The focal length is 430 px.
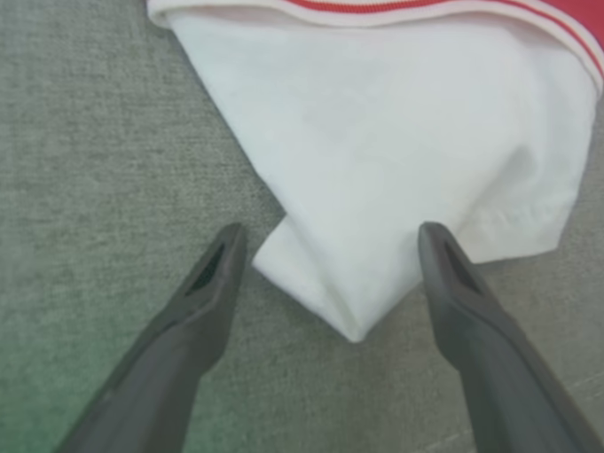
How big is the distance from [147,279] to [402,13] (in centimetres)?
11.0

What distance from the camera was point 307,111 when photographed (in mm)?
119

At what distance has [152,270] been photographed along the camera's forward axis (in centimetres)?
10.3

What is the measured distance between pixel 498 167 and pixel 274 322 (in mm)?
83

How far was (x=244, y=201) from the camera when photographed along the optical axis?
112 millimetres

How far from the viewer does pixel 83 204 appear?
3.95 inches

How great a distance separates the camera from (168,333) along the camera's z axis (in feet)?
0.25

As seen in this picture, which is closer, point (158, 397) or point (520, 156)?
point (158, 397)

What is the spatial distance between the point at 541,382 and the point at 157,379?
60 millimetres

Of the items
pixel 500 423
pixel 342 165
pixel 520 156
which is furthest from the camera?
pixel 520 156

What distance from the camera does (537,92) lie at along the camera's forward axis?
148mm

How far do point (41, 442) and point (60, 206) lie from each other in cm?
4.9

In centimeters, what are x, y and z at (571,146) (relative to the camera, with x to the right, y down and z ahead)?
(9.6, -2.9, 14.7)

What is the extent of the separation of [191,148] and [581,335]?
0.524 ft

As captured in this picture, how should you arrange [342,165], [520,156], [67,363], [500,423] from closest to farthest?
1. [500,423]
2. [67,363]
3. [342,165]
4. [520,156]

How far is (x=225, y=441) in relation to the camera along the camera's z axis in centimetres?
10.6

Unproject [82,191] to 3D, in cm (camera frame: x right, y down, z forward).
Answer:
(-5.0, -0.8, 10.1)

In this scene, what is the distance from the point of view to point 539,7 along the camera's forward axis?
0.498 feet

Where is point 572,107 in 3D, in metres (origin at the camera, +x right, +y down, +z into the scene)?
(0.098, -0.043, 0.149)

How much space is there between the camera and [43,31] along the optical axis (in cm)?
10.3

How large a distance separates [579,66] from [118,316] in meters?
0.17

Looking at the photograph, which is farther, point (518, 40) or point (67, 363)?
point (518, 40)

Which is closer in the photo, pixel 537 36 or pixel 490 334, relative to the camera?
pixel 490 334
